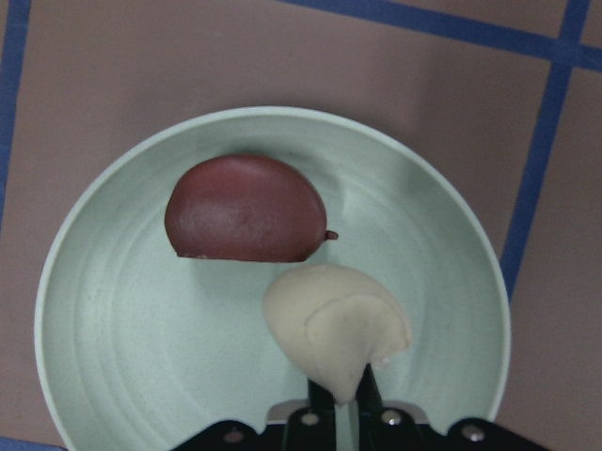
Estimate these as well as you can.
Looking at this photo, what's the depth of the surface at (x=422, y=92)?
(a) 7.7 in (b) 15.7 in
(a)
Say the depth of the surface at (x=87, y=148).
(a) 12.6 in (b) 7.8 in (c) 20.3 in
(b)
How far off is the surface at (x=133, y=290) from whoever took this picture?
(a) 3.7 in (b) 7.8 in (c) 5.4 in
(b)
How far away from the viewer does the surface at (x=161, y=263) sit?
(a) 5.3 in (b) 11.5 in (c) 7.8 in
(c)
